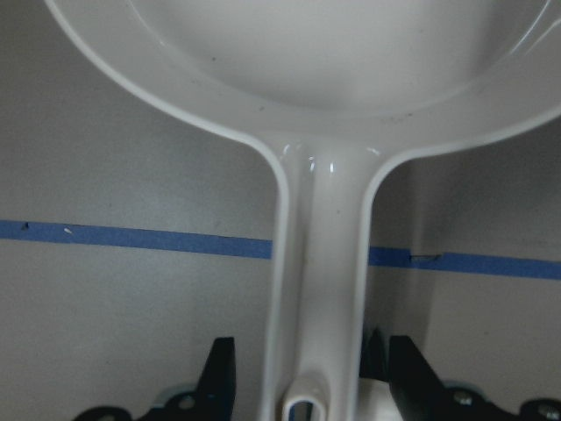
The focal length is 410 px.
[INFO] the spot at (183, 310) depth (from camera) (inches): 8
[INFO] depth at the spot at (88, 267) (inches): 8
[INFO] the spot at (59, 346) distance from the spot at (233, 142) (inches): 6
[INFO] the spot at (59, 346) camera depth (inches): 9
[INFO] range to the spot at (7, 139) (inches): 8
